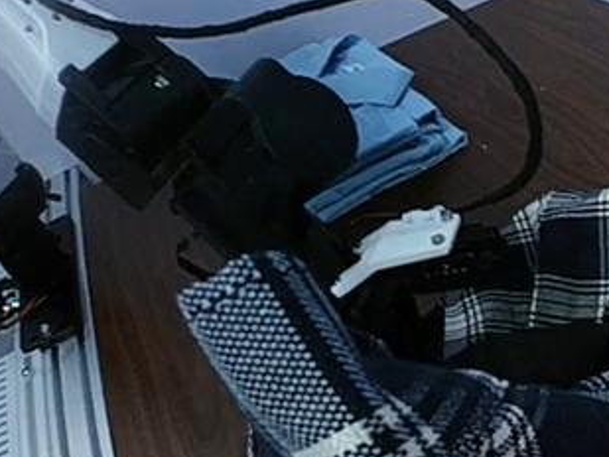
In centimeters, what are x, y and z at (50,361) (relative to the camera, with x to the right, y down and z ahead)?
(-24.1, 12.7, 59.6)

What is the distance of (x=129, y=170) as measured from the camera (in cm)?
36.1

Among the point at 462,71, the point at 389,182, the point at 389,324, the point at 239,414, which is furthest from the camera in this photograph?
the point at 462,71

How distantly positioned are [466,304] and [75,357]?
36.0cm

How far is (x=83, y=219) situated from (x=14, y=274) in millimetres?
135

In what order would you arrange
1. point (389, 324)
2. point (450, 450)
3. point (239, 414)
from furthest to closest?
point (239, 414)
point (389, 324)
point (450, 450)

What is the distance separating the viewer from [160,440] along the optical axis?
19.49 inches

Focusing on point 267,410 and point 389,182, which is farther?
point 389,182

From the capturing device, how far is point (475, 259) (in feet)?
1.127

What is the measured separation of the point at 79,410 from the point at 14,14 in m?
0.338

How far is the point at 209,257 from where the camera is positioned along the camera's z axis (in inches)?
24.84

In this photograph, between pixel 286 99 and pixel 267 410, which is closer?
pixel 267 410

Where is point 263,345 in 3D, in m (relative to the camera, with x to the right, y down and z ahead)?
(-0.006, 0.017, 0.094)

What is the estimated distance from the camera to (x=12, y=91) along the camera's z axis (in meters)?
0.782

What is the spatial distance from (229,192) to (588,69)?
1.605 feet

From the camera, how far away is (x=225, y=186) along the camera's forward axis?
350 mm

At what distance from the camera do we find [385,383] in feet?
0.295

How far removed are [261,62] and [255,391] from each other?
257 millimetres

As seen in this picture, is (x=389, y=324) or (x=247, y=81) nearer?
(x=247, y=81)

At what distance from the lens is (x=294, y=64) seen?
0.768m

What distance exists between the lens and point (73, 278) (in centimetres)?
67.6

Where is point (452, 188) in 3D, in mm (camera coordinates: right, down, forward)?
(134, -36, 596)

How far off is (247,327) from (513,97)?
0.633 metres
